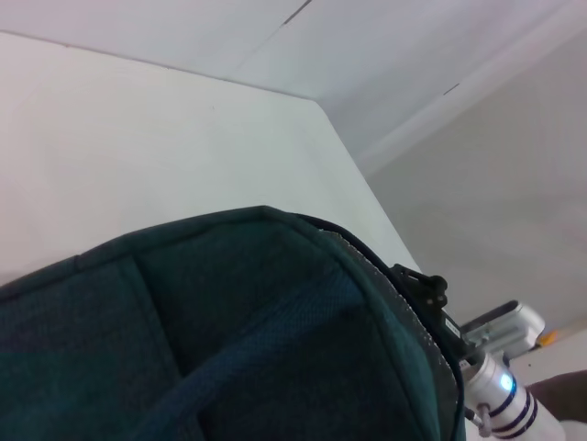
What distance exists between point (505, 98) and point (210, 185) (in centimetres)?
113.5

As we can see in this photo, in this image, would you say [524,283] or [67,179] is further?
[524,283]

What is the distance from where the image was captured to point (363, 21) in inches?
28.16

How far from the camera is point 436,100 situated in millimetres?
1253

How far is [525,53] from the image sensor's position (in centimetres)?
126.6

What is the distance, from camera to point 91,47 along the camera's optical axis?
0.510m

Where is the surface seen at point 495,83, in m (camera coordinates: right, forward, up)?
(0.513, 1.391, 0.346)

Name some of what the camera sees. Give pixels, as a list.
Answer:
- blue bag [229, 331]

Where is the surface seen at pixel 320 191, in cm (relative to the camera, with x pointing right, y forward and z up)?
(4.5, 75.7, 4.3)

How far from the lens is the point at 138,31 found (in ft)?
1.706

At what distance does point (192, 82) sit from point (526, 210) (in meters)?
1.149

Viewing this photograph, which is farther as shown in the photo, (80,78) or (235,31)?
(235,31)

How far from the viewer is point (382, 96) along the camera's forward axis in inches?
41.05

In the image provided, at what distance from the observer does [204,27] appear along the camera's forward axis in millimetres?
561

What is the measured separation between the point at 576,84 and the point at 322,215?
3.223 feet

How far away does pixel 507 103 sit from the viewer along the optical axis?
145.3cm

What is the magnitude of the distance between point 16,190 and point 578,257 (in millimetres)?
1451
